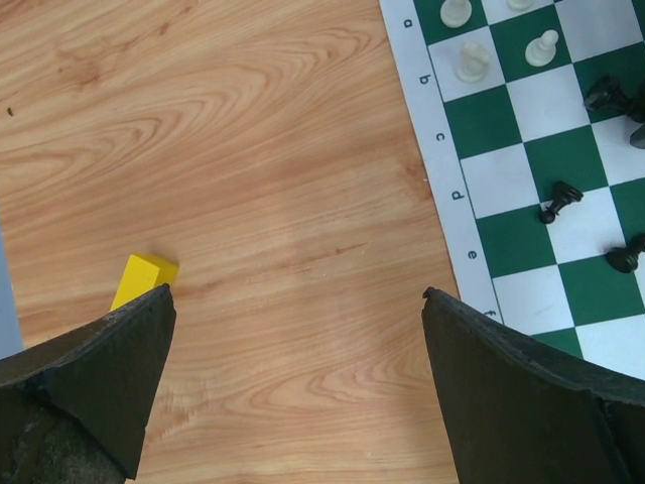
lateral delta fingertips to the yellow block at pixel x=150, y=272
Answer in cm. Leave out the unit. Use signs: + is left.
9.7

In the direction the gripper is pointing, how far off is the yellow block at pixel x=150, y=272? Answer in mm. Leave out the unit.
84

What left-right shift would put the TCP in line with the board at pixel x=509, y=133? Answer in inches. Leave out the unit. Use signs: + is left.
-4.9

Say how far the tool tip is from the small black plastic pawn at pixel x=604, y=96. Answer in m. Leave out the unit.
0.209

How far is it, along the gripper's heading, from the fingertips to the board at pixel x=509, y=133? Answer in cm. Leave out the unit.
13.2

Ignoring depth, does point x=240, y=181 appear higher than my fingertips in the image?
yes

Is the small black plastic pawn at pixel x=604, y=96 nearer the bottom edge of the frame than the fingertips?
no

